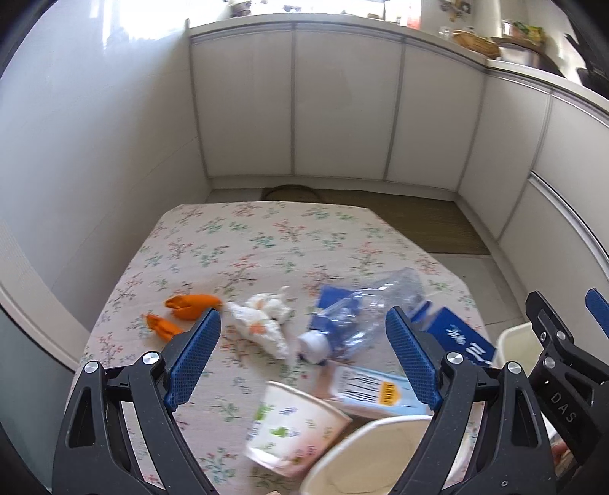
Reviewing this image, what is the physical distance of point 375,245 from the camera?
39.3cm

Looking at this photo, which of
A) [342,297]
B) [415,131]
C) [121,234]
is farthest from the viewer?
[415,131]

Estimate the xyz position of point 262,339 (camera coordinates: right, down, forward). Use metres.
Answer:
(-0.046, 0.099, 0.243)

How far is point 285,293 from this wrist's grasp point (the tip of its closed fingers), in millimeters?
187

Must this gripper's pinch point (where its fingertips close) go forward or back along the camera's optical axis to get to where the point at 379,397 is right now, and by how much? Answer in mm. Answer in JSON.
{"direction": "forward", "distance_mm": 56}

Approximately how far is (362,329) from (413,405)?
10.1 centimetres

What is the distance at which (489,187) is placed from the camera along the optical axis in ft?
2.32

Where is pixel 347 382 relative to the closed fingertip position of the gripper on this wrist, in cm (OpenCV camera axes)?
(4.2, 9.5, 6.9)

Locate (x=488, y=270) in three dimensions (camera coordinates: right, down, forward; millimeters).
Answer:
(700, 81, 690)

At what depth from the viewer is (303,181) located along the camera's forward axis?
1.00m

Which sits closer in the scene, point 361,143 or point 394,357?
point 394,357

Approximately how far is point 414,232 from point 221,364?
2.682ft

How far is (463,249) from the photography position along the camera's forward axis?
769 mm

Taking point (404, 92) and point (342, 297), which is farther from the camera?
point (404, 92)

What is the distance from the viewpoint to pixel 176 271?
328mm

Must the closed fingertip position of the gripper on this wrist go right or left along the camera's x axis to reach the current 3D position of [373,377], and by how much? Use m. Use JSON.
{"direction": "right", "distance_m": 0.070}

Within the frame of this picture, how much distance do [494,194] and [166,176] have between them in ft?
3.94

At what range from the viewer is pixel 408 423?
0.403ft

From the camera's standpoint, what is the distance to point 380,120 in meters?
0.78

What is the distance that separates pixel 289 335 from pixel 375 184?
883 millimetres

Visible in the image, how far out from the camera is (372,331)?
229mm

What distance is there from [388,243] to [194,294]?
1.080 ft

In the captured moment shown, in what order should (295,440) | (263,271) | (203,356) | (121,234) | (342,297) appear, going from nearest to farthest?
1. (203,356)
2. (295,440)
3. (342,297)
4. (263,271)
5. (121,234)

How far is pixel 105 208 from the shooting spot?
1.295 feet

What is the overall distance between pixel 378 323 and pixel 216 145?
929 mm

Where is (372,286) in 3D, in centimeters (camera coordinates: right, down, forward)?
(8.0, 4.4, 26.8)
